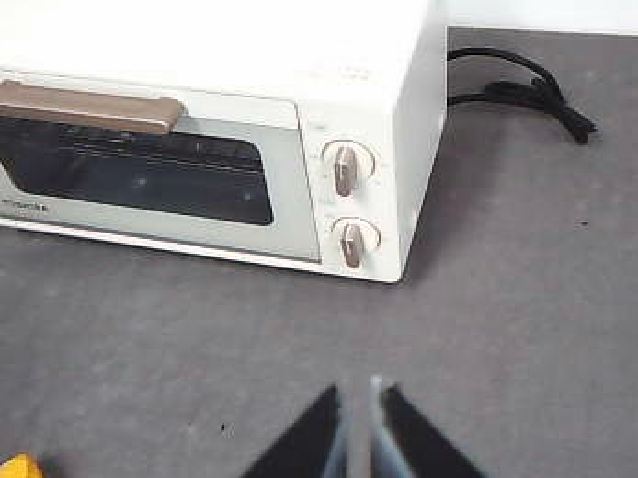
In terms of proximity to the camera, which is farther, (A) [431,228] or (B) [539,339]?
(A) [431,228]

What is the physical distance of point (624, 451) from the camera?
1.853 ft

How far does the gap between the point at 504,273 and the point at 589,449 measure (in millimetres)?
167

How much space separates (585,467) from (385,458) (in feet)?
1.649

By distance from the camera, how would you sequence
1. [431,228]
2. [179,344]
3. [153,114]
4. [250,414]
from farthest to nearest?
[431,228]
[179,344]
[250,414]
[153,114]

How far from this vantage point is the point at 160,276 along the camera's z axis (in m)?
0.709

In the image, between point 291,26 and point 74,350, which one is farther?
point 74,350

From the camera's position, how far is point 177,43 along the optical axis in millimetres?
579

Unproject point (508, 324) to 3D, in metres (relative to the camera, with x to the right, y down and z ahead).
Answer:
(0.149, 0.068, 0.645)

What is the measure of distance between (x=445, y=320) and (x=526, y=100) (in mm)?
276

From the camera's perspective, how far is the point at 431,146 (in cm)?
70.0

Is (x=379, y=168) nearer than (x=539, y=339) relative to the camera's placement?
Yes

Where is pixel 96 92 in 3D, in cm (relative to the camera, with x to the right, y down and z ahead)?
(-15.0, -9.9, 57.3)

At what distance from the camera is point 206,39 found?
58.0cm

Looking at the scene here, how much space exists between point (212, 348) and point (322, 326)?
88 mm

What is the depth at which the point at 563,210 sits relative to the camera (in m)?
0.721

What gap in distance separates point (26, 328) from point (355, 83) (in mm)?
345

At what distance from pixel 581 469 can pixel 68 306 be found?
1.381 ft

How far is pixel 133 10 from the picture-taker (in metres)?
0.611

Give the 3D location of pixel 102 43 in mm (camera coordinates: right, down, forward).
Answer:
(-150, -136, 587)

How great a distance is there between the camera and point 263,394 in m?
0.622

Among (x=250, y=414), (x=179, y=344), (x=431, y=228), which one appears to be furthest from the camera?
(x=431, y=228)

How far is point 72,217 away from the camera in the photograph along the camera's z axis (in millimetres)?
702
